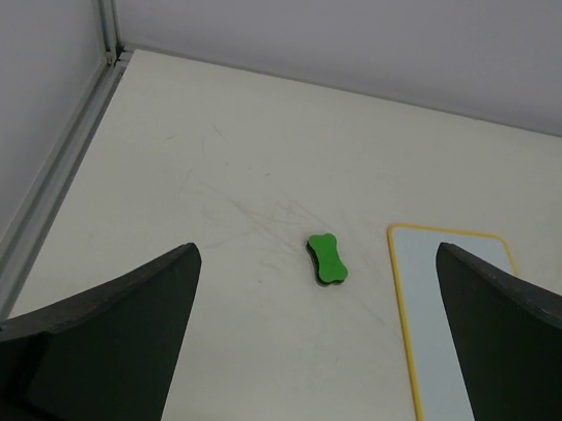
Where in the image do you see a whiteboard, and how far from the camera (in cm)?
(x=423, y=343), 52 centimetres
Where in the image can you see the eraser?
(x=328, y=259)
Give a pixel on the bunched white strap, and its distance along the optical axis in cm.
I'd need a view that shows the bunched white strap, and this one doesn't.
